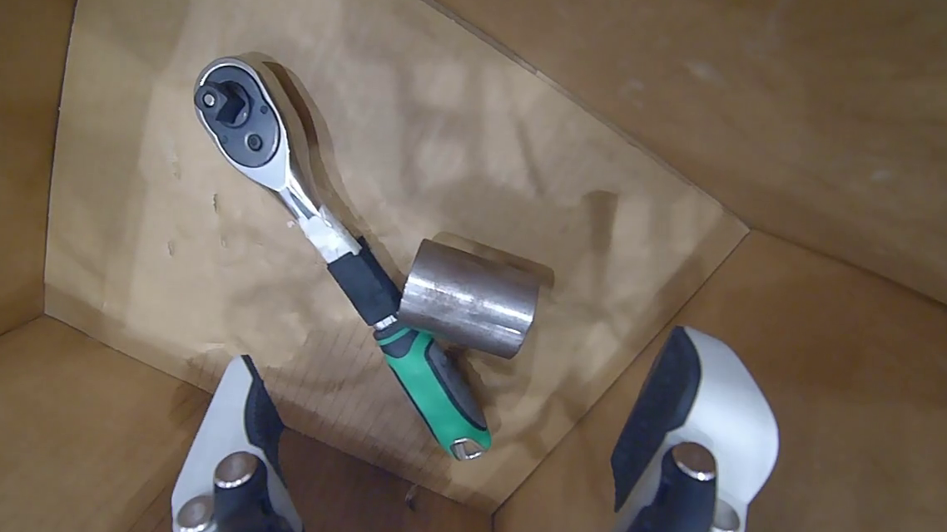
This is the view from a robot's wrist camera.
Input: Hey, how wide's the metal cylinder at <476, 303>?
Output: roughly 3.7 cm
Input: Give me the range from the camera to the ratchet wrench.
Output: roughly 14.5 cm
Input: How far is the metal cylinder at <476, 303> from where the picture was taken?
Output: roughly 15.9 cm
Input: What is the length of the metal cylinder at <476, 303> at its widest or tallest, whichever is longer?
Output: roughly 5.2 cm
